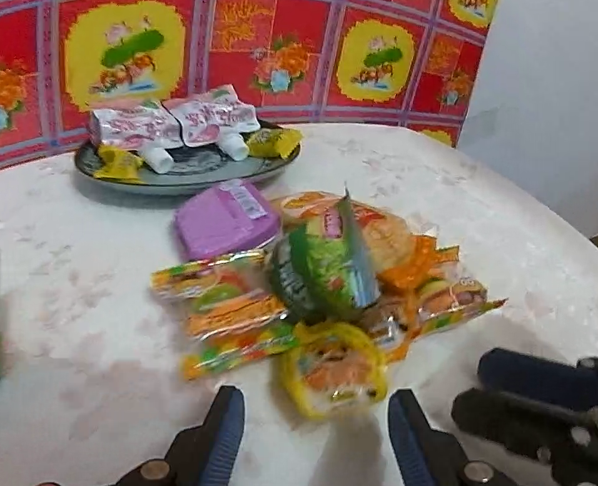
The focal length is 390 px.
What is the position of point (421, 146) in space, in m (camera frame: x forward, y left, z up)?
(0.388, -0.129, 0.107)

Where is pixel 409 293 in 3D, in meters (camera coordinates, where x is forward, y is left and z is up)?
(0.152, -0.045, -0.020)

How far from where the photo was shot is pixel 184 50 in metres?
0.327

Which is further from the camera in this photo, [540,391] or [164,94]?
[164,94]

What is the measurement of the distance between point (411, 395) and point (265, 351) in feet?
0.176

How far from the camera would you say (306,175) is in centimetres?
29.4

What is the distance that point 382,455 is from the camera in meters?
0.114

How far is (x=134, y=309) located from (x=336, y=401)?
0.097m

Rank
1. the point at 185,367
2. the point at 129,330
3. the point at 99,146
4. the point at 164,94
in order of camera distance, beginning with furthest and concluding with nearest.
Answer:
the point at 164,94 → the point at 99,146 → the point at 129,330 → the point at 185,367

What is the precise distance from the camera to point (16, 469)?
8.6cm

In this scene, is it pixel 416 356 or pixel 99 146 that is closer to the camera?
pixel 416 356

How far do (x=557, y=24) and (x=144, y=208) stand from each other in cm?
79.5

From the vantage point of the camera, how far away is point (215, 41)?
0.336 meters

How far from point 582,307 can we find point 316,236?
197 mm

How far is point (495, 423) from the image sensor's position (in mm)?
108

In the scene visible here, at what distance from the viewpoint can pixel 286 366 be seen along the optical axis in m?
0.129

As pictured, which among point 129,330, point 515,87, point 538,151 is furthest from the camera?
point 538,151

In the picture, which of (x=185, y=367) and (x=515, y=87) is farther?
(x=515, y=87)

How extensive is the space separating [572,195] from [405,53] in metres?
0.964

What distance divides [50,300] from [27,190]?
0.143m

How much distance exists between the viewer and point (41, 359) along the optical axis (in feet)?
0.413

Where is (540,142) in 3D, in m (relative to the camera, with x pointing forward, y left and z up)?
(0.746, -0.556, 0.256)

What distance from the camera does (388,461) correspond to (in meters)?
0.112
